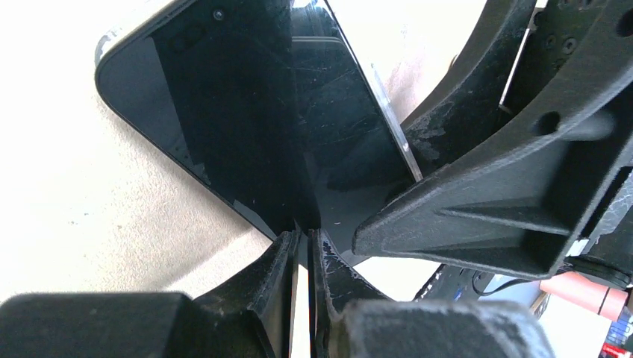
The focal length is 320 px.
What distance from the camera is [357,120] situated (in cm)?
12.2

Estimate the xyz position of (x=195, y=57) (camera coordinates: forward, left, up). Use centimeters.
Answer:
(9.6, 3.8, 3.8)

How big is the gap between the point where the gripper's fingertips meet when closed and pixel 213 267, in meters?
0.045

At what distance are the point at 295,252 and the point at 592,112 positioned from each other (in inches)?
4.42

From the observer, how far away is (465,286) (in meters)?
0.378

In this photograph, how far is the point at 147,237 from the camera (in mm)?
125

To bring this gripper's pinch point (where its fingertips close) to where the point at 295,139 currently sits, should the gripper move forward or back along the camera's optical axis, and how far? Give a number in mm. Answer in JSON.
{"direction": "back", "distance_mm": 28}

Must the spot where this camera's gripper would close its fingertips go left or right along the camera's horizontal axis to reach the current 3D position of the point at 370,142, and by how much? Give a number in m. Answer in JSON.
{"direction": "right", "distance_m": 0.028}

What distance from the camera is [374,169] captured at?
140mm

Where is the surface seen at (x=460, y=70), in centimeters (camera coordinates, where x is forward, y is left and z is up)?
(14.8, -6.5, 5.2)

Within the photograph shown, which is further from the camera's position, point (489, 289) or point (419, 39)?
point (489, 289)

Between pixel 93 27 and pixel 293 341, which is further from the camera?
pixel 293 341

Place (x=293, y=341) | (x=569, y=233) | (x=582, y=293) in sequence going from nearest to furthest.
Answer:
(x=569, y=233) < (x=293, y=341) < (x=582, y=293)

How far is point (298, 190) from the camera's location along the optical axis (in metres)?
0.134

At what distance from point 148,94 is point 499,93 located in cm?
14.2

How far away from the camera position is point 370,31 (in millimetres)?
175

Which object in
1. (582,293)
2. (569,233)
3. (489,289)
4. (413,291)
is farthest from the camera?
(582,293)

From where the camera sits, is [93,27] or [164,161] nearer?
[93,27]

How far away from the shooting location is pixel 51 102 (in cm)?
9.5

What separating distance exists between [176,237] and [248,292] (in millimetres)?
71

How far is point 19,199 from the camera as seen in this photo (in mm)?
97

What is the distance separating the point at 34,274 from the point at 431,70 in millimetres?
235

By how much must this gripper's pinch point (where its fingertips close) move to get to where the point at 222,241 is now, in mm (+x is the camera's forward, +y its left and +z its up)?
(0, 38, -2)

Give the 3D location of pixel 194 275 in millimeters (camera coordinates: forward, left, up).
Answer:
(144, 57, -42)

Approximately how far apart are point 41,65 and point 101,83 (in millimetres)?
16

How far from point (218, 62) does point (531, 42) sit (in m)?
0.125

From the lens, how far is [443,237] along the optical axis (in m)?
0.132
